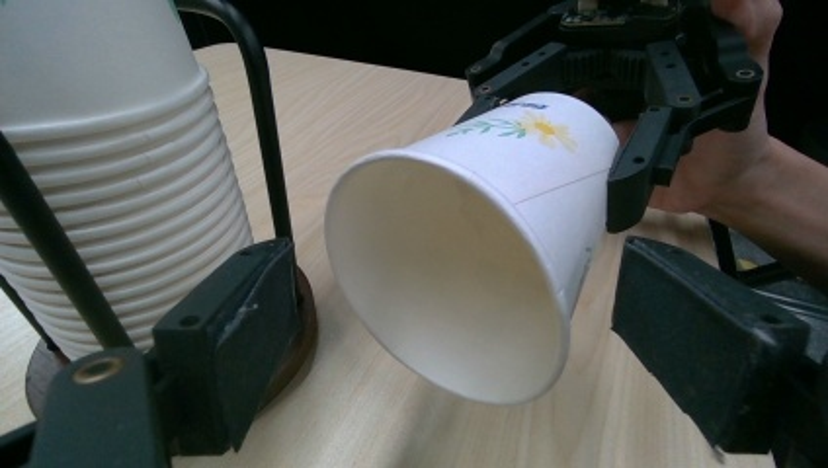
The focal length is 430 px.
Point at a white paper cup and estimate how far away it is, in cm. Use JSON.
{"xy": [463, 215], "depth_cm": 9.3}
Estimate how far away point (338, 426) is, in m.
0.16
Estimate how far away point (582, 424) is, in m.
0.16
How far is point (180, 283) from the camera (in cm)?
13.0
